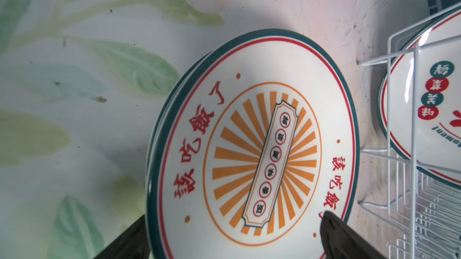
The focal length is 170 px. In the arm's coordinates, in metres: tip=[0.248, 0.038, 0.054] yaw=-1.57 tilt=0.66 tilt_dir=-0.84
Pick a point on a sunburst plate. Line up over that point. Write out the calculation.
Sunburst plate: pixel (262, 152)
Going straight down, the gripper lands at: (227, 212)
Error right in the image ≈ 0.033 m
Error up in the image ≈ 0.029 m
Image right, in the arm's axes = (cos(yaw), sin(yaw)) = (cos(-1.57), sin(-1.57)) = (0.001, -1.000)
Image up, in the arm's axes = (-sin(yaw), cos(yaw)) = (1.000, 0.001)
Move = error right × image right + error up × image up = 0.033 × (0.001, -1.000) + 0.029 × (1.000, 0.001) = (0.029, -0.033) m
Goal = tip + move = (0.248, 0.038) + (0.029, -0.033) = (0.277, 0.005) m
Length of the move = √(0.029² + (-0.033)²) = 0.044 m
Already lined up (within 0.02 m)? 0.044 ≥ 0.02, so no
